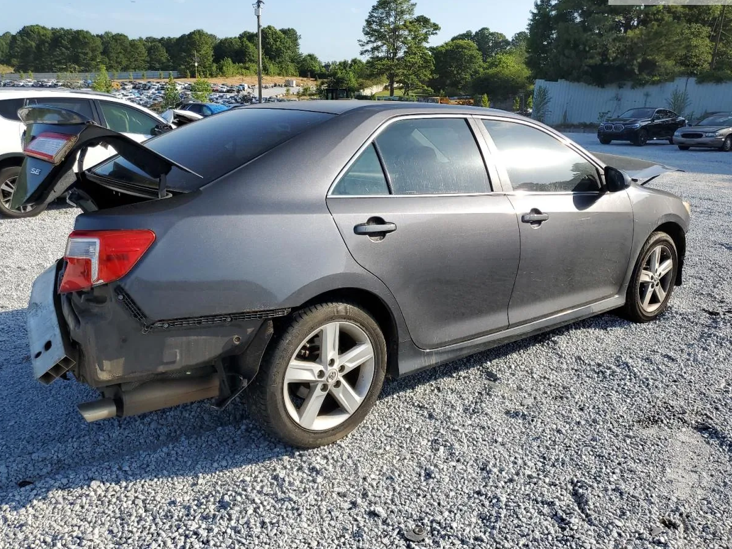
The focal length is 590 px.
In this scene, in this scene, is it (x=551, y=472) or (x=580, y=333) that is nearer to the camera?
(x=551, y=472)

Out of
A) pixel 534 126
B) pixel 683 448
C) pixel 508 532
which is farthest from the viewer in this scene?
pixel 534 126

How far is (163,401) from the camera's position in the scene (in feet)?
8.20

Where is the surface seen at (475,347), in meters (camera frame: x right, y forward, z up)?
(0.62, 3.33, -0.41)

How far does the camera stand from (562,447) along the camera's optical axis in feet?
9.60

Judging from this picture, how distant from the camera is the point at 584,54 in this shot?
36.6 metres

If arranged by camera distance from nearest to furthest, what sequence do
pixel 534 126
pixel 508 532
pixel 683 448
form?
pixel 508 532 → pixel 683 448 → pixel 534 126

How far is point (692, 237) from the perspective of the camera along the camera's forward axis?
7636mm

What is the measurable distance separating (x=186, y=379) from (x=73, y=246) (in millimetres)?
716

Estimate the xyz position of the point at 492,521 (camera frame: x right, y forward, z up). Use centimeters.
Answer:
(51, 239, -99)

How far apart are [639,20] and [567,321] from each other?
4030cm

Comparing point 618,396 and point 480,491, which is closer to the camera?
point 480,491

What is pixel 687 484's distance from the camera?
8.72 feet

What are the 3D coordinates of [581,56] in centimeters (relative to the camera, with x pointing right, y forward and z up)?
(1345, 3692, 1366)

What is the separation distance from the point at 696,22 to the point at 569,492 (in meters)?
43.0

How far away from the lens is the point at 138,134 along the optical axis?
28.7 ft

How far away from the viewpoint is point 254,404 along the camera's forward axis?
2.64 meters

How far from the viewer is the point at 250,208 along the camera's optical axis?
249 cm

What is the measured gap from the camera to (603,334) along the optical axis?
4.36 m

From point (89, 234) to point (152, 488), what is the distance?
1115mm

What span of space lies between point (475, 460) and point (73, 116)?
234 centimetres

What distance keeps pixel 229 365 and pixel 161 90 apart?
7197cm

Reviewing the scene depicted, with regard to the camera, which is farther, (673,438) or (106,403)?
(673,438)
